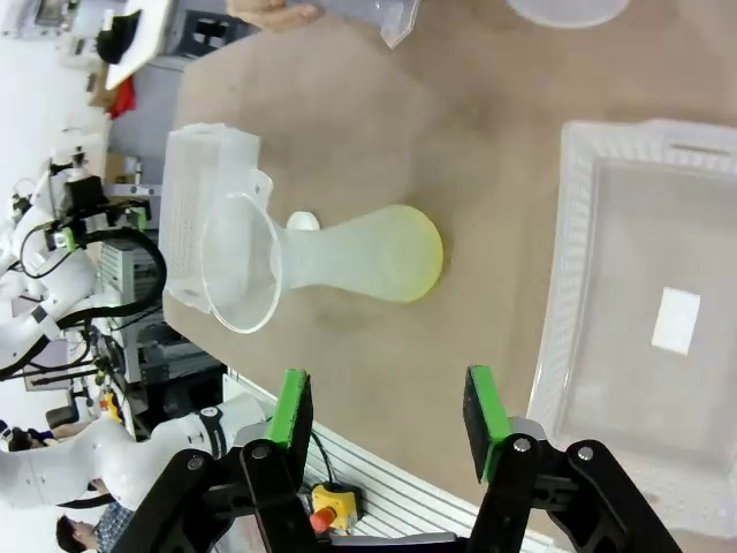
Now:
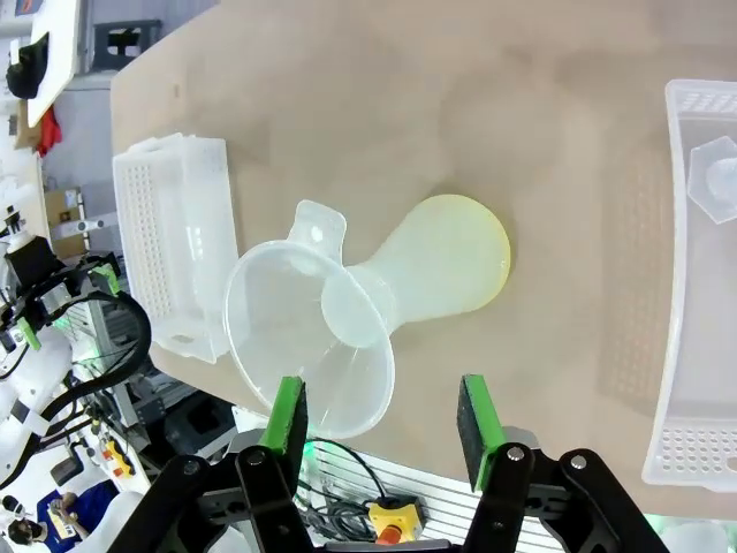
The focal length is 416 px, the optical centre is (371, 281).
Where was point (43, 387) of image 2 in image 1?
[64, 300]
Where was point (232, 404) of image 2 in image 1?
hidden
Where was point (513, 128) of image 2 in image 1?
[463, 160]
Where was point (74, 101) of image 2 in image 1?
[153, 77]
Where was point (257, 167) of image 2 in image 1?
[278, 164]
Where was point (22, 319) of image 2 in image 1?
[67, 228]
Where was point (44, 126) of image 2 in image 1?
[120, 92]
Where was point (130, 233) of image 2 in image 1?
[169, 200]
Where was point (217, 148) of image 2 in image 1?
[252, 142]
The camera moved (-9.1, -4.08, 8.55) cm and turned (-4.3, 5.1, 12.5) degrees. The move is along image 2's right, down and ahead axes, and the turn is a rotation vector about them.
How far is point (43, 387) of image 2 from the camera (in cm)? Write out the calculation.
Same point in image 1: (64, 300)
Lens distortion: too large to triangulate
Estimated depth ≈ 43.4 cm
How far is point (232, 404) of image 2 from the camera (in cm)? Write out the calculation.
Same point in image 1: hidden, so can't triangulate
Estimated depth ≈ 225.7 cm
